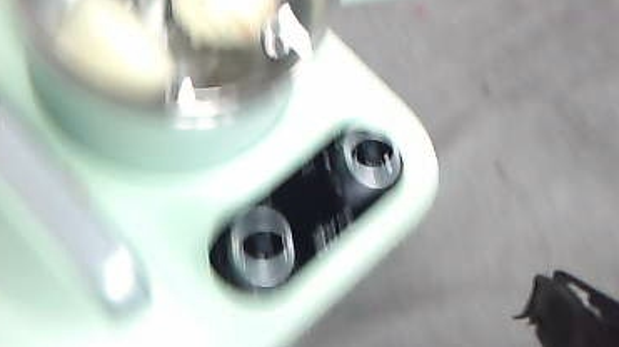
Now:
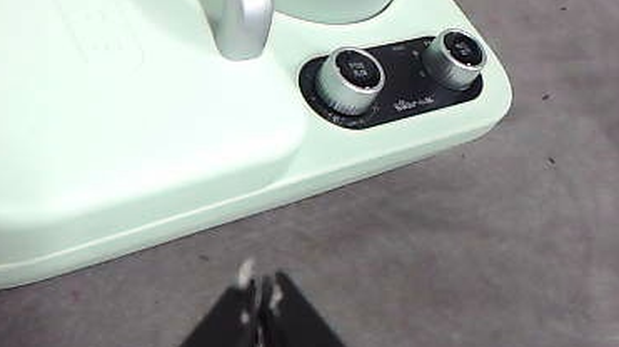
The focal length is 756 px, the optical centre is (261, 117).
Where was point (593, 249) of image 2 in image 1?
[553, 262]
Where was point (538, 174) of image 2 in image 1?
[487, 194]
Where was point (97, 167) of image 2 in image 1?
out of view
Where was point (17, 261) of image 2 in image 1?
out of view
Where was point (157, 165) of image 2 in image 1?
out of view
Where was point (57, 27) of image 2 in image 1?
out of view
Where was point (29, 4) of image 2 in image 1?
out of view
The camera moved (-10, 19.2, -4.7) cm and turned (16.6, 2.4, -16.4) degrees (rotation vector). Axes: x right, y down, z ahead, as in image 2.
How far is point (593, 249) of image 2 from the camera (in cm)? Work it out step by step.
Same point in image 1: (553, 262)
Lens distortion: small
Corrected for the turn = (553, 262) rotated by (-16.6, -2.4, 16.4) degrees = (459, 588)
Shift in y = 588 - 249 = 339 px
Pixels from centre = 588 - 117 = 471 px
Depth = (focal length * move down - pixels from centre * move ahead) / shift = (756 * 19.2 - 471 * (-4.7)) / 339 = (14515.2 - (-2213.7)) / 339 = 16728.9 / 339 = 49.3 cm
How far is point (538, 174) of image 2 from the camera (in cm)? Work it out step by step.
Same point in image 1: (487, 194)
Lens distortion: small
Corrected for the turn = (487, 194) rotated by (-16.6, -2.4, 16.4) degrees = (405, 487)
Shift in y = 487 - 174 = 313 px
Pixels from centre = 487 - 117 = 370 px
Depth = (focal length * move down - pixels from centre * move ahead) / shift = (756 * 19.2 - 370 * (-4.7)) / 313 = (14515.2 - (-1739)) / 313 = 16254.2 / 313 = 51.9 cm
